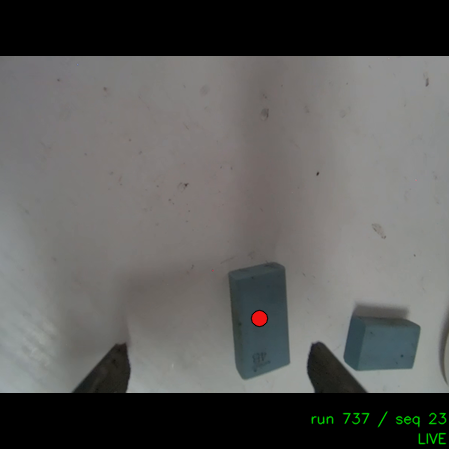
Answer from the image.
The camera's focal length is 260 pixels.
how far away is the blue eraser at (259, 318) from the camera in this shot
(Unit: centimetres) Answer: 11.2
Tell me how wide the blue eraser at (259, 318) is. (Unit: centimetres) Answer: 2.6
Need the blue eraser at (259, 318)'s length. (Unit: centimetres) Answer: 4.6
